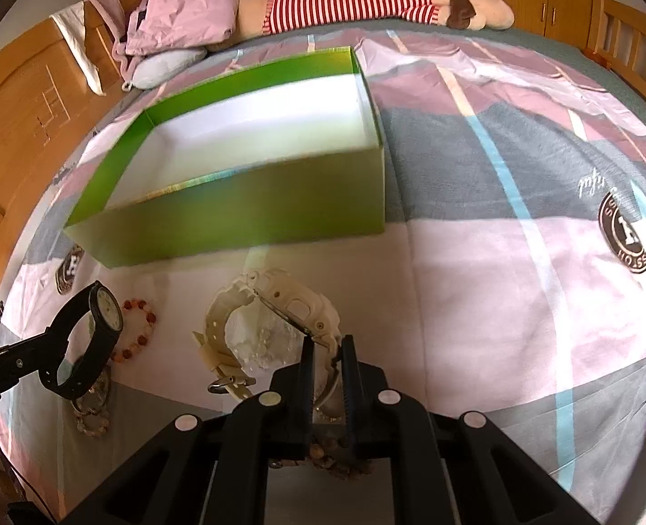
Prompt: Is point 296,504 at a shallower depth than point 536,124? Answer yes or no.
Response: Yes.

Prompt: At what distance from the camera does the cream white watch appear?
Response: 109 millimeters.

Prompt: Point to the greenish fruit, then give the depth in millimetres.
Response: I don't see the greenish fruit anywhere in the frame.

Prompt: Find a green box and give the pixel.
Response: 253,215

